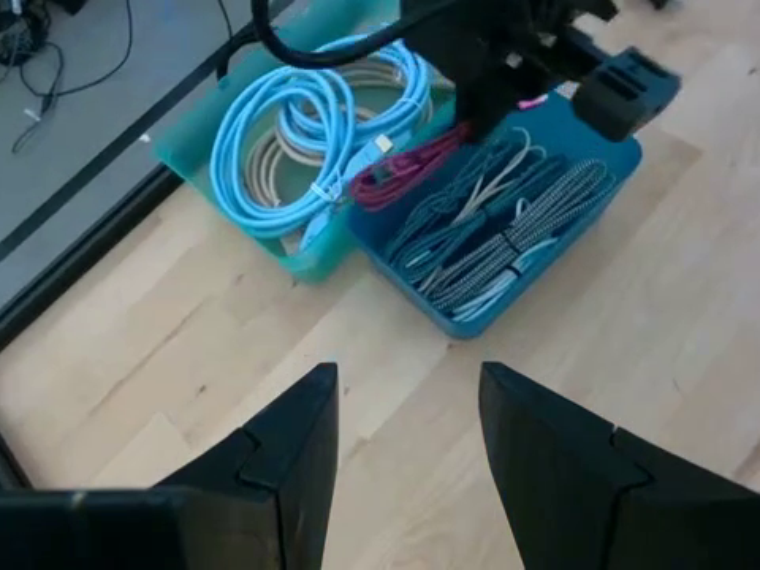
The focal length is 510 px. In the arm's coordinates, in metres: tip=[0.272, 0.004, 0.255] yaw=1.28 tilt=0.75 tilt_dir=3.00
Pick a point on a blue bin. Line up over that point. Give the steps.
Blue bin: pixel (561, 133)
Going straight down, the gripper lands at: (429, 466)
Offset right in the image ≈ 0.117 m
Offset up in the image ≈ 0.246 m
Image right, in the arm's axes = (cos(yaw), sin(yaw)) = (cos(1.28), sin(1.28)) = (0.287, 0.958)
Image up, in the arm's axes = (-sin(yaw), cos(yaw)) = (-0.958, 0.287)
Move = offset right × image right + offset up × image up = 0.117 × (0.287, 0.958) + 0.246 × (-0.958, 0.287) = (-0.202, 0.183) m
Target = tip + move = (0.272, 0.004) + (-0.202, 0.183) = (0.070, 0.187) m
Distance to move = √((-0.202)² + 0.183²) = 0.273 m
Lined up already (within 0.02 m)? 0.273 ≥ 0.02, so no
